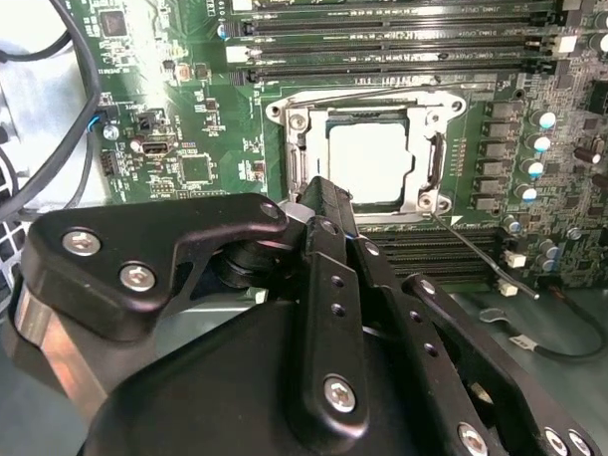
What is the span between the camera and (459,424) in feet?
0.223

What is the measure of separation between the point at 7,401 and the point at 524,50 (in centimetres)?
31.4

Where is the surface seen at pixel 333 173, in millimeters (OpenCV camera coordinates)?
(16, -29, 213)

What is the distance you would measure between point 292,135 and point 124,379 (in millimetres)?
162

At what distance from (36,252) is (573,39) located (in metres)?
0.218

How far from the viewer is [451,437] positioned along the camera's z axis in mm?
65

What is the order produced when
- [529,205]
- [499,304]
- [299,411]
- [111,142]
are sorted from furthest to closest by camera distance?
1. [499,304]
2. [529,205]
3. [111,142]
4. [299,411]

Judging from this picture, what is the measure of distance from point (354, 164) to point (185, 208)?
0.132 metres

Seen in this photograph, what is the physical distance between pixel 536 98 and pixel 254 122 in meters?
0.149

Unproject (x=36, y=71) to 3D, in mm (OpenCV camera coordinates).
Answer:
(-143, -84, 205)

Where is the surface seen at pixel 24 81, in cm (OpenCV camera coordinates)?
(-15.2, -8.0, 20.7)

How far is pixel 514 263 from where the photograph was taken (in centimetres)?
22.8

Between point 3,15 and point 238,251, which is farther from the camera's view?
point 3,15

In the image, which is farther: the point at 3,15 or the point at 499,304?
the point at 499,304

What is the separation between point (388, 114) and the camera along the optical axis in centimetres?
20.3

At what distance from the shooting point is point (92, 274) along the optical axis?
65 millimetres

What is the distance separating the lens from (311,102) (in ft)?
0.631

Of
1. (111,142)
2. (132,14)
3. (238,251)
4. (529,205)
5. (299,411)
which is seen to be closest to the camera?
(299,411)

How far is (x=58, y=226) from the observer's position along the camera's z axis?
71mm

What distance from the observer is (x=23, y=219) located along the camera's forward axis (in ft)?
0.762

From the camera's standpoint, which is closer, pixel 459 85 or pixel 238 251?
pixel 238 251

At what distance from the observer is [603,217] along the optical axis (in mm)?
237

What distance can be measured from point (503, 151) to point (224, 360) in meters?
0.197
